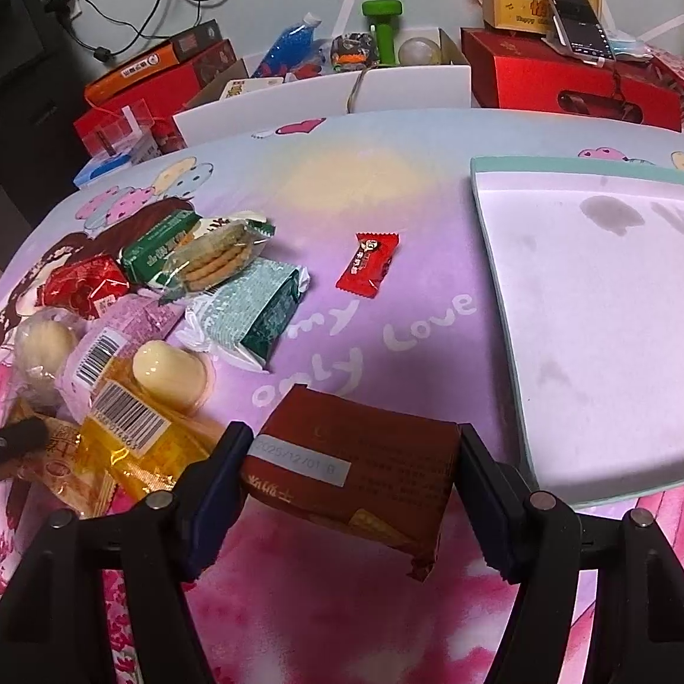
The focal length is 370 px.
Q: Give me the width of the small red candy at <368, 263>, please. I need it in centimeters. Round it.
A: 2 centimeters.
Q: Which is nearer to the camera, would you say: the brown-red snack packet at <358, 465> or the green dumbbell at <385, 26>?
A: The brown-red snack packet.
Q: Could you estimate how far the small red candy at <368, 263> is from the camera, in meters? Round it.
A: 0.21 meters.
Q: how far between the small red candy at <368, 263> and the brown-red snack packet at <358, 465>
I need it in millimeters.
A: 135 millimeters.
